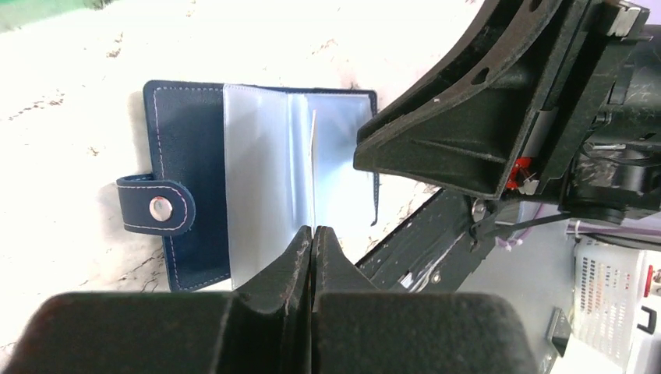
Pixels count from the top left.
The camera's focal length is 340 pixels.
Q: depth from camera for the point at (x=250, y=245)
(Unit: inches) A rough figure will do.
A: 7 in or so.
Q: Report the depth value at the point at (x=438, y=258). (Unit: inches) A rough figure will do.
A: Maybe 14 in.
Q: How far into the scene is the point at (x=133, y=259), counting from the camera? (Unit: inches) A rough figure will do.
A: Roughly 6 in from the viewpoint.
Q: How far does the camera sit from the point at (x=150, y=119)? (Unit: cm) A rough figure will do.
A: It's roughly 15 cm from the lens.
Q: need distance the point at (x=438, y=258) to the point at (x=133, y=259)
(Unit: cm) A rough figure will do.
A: Around 28 cm, point to point.
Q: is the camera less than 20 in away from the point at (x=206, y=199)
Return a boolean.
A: True
